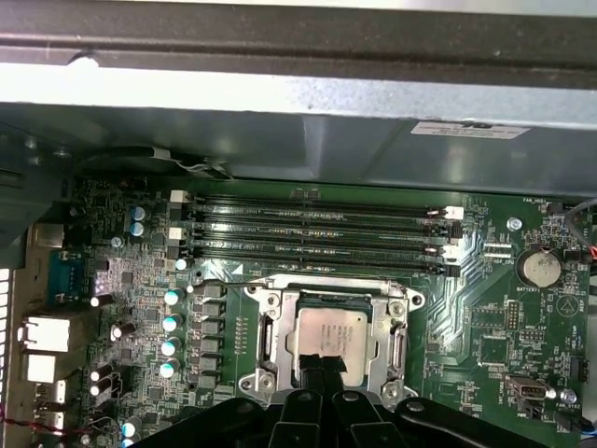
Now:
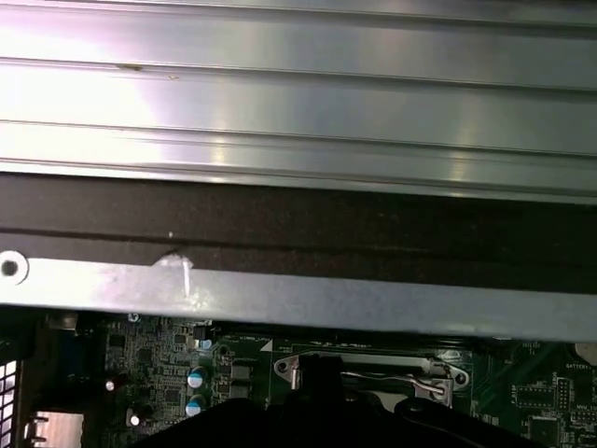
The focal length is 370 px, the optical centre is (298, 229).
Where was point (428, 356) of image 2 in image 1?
[386, 278]
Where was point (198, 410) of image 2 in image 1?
[174, 325]
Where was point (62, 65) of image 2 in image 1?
hidden
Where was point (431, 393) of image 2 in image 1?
[388, 311]
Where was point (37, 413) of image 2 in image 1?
[29, 319]
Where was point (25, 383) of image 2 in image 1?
[17, 290]
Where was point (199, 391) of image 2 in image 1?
[176, 310]
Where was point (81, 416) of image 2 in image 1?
[67, 322]
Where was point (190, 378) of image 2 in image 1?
[167, 296]
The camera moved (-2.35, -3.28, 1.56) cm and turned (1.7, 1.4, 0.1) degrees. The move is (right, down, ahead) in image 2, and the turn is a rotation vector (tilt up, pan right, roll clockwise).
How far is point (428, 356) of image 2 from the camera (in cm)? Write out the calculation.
Same point in image 1: (386, 278)
Lens distortion: small
Without the rotation = (386, 278) rotated by (-1.7, -1.4, -0.1) degrees = (377, 289)
Disparity in y = 289 − 356 = -67 px
Pixels from centre = 289 − 229 = 60 px
Depth = (focal length × move down − pixels from centre × move ahead) ÷ disparity = (370 × (-3.28) − 60 × 1.56) ÷ (-67) = (-1213.6 − 93.6) ÷ (-67) = -1307.2 ÷ (-67) = 19.5 cm
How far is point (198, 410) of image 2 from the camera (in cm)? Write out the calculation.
Same point in image 1: (174, 325)
Lens distortion: small
Without the rotation = (174, 325) rotated by (-1.7, -1.4, -0.1) degrees = (163, 338)
Disparity in y = 338 − 410 = -72 px
Pixels from centre = 338 − 229 = 109 px
Depth = (focal length × move down − pixels from centre × move ahead) ÷ disparity = (370 × (-3.28) − 109 × 1.56) ÷ (-72) = (-1213.6 − 170.04) ÷ (-72) = -1383.64 ÷ (-72) = 19.2 cm
